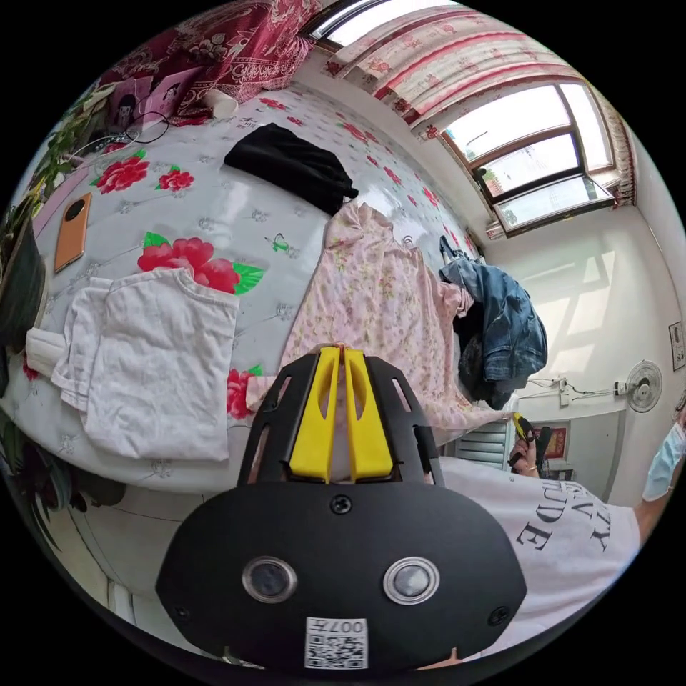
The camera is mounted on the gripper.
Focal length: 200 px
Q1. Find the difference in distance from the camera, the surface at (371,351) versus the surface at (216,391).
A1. approx. 0.251 metres

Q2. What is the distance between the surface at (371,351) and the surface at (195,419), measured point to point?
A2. approx. 0.409 metres

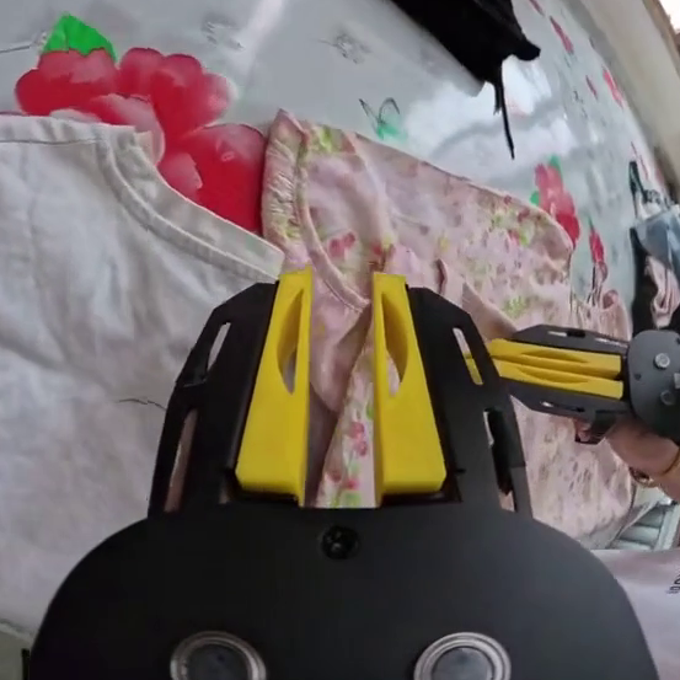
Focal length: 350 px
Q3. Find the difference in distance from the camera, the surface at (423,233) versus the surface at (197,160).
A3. approx. 0.098 metres

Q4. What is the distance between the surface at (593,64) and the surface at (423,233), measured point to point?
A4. approx. 1.393 metres

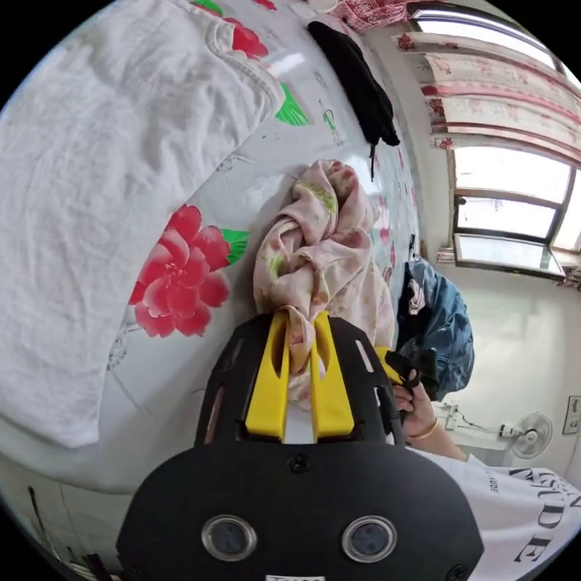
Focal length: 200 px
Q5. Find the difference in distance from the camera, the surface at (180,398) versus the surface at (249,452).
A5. approx. 0.062 metres

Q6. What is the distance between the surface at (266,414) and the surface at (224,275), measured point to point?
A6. approx. 0.106 metres

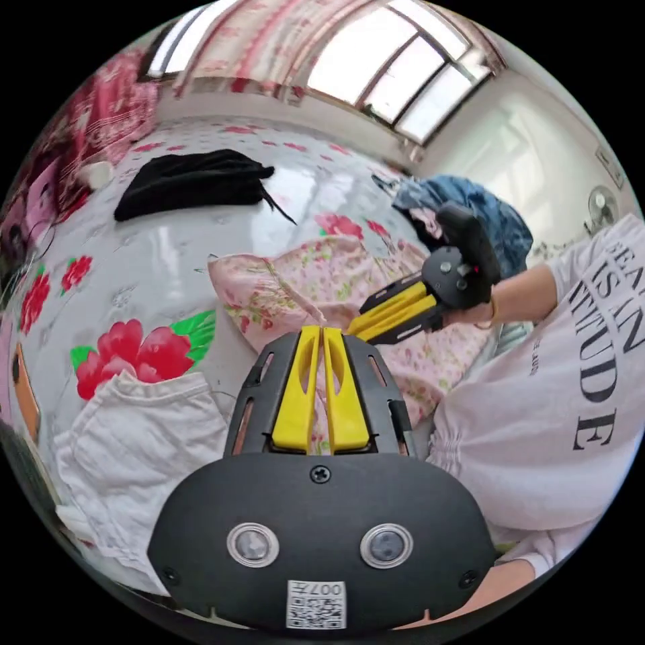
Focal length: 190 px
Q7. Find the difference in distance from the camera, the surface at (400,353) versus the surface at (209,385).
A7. approx. 0.137 metres

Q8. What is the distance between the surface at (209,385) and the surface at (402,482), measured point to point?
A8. approx. 0.232 metres

